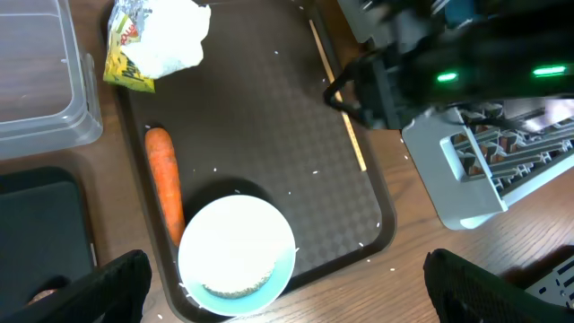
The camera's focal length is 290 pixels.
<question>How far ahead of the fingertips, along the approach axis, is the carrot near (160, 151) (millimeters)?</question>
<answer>Roughly 219mm.</answer>
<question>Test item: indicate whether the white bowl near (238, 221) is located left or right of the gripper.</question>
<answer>That's left.</answer>
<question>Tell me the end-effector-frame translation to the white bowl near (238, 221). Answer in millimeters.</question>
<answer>Shift 57mm left, 132mm down and 194mm forward.</answer>
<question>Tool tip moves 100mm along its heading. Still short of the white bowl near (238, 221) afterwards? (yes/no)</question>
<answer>yes</answer>
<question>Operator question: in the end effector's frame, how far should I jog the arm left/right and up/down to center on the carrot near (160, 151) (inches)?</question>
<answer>It's 5.5in left and 2.3in down in the gripper's frame.</answer>
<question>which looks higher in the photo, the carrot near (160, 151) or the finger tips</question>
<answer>In the photo, the carrot near (160, 151) appears higher than the finger tips.</answer>
